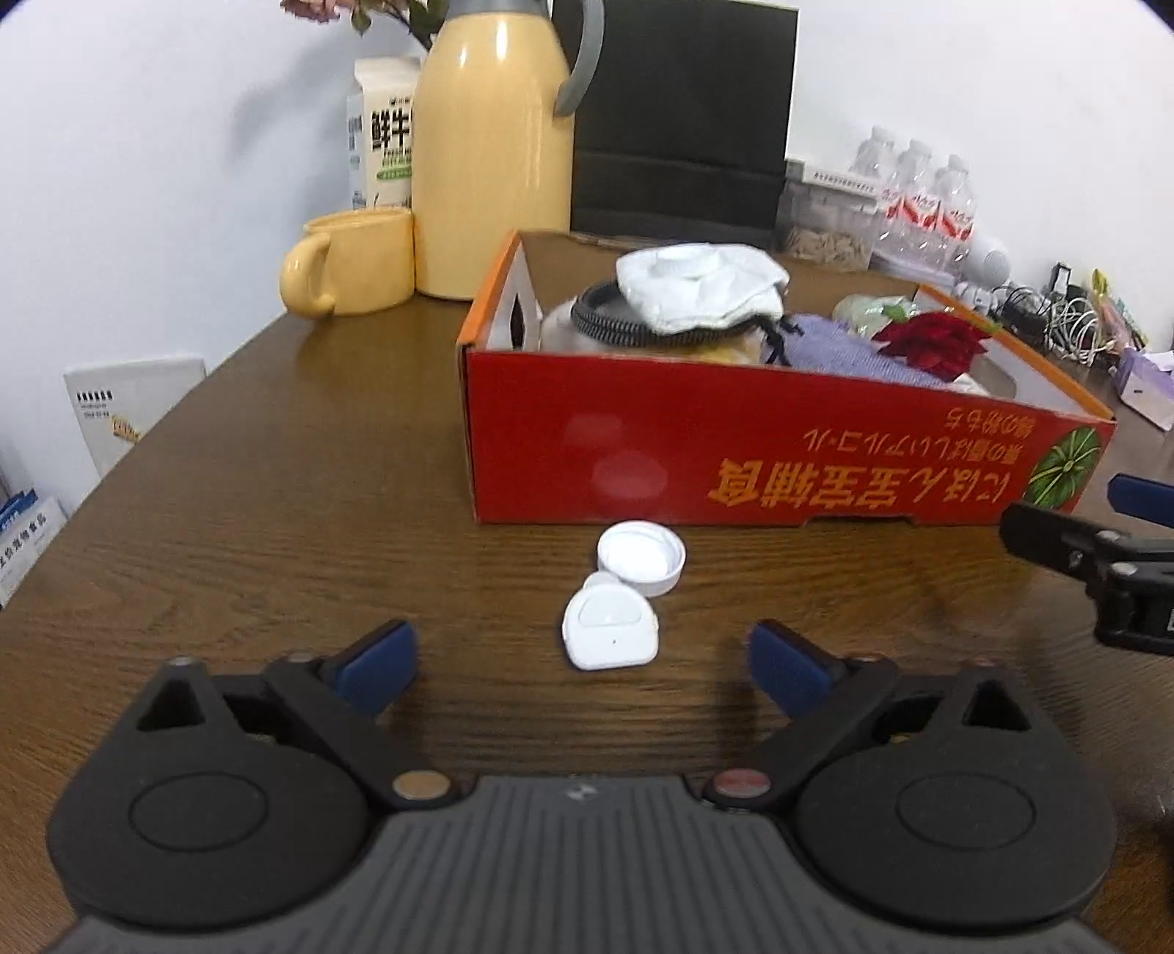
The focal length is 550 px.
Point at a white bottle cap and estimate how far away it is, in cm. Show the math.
Pixel: (640, 556)
Edge pixels: (604, 533), (680, 576)
Span in pixels = sqrt((680 - 604)**2 + (576 - 533)**2) = 87 px
Actual span ~ 3.0 cm
Depth = focal length * actual span / span in pixels = 550 * 3.0 / 87 = 19.0 cm
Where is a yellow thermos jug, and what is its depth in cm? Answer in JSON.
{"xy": [492, 147], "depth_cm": 35.3}
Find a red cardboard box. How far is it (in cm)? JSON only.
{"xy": [771, 448], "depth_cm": 18.3}
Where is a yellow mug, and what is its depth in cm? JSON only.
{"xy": [353, 257], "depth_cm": 37.3}
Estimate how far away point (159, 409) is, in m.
0.753
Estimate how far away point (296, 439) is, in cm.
24.8
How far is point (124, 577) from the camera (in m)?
0.163
